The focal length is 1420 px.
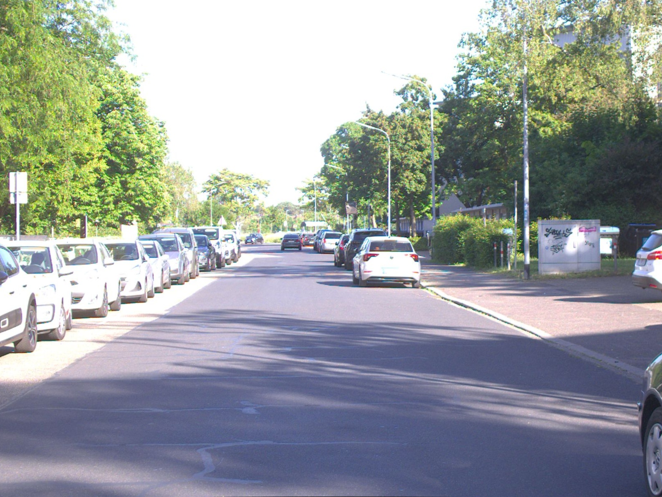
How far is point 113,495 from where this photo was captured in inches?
319

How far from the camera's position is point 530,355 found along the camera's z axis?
57.3 ft

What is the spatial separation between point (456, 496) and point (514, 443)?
2121mm

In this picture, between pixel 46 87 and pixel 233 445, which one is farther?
pixel 46 87

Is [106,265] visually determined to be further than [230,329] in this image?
Yes

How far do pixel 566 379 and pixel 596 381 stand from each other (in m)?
0.32

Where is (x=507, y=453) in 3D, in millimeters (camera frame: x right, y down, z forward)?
(1213, 1402, 9764)

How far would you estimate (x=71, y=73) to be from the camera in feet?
126

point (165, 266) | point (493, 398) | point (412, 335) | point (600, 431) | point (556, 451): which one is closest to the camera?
point (556, 451)

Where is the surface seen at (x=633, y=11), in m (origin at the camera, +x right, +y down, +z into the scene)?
(7.67, -5.97, 35.98)

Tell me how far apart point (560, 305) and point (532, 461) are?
19.1 metres

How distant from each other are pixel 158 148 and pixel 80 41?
27167 millimetres

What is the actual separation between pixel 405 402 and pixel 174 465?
3.94m

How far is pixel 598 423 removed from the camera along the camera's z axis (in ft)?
37.2

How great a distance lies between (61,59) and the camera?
122 feet

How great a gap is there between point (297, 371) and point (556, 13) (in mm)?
24239

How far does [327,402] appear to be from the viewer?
12.6 m

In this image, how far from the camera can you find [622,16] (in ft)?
123

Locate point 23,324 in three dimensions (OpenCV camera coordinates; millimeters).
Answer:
(-3760, 926, 17316)

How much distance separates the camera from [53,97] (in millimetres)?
39461

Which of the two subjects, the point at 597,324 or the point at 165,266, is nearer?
the point at 597,324

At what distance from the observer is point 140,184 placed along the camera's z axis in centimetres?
7025

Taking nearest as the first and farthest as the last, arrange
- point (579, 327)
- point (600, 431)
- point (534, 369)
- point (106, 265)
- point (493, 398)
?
point (600, 431) → point (493, 398) → point (534, 369) → point (579, 327) → point (106, 265)
